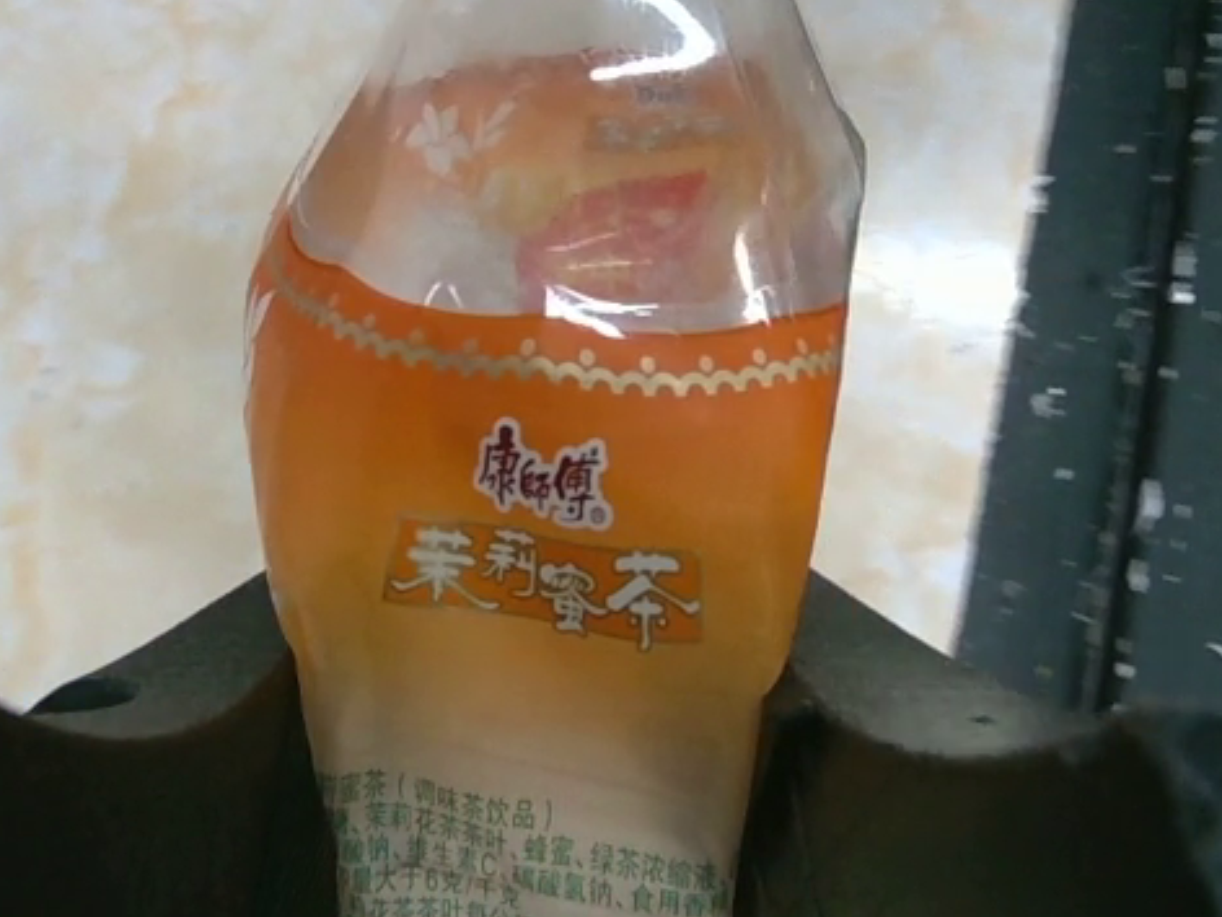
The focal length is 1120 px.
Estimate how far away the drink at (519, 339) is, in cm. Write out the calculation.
Real size ≈ 4.7 cm
Opposite edges: (249, 339), (845, 339)
Size in pixels = 845 - 249 = 596 px
Distance = focal length * real size / size in pixels = 1120 * 4.7 / 596 = 8.8 cm
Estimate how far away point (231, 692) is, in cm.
7.7
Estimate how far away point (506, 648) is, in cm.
8.0
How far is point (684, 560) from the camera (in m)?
0.08
